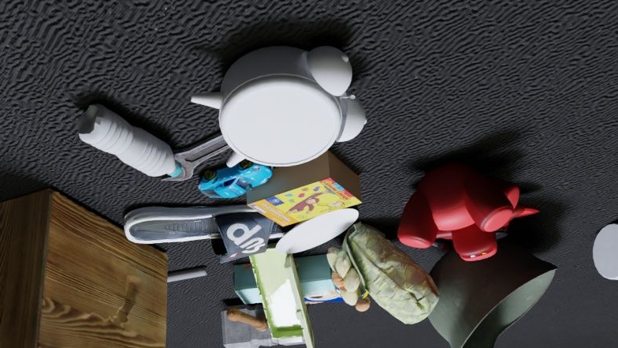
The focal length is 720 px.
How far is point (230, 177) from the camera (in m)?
0.925
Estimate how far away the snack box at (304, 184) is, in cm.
96.8
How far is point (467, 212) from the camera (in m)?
0.940
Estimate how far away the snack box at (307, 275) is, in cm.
126.5
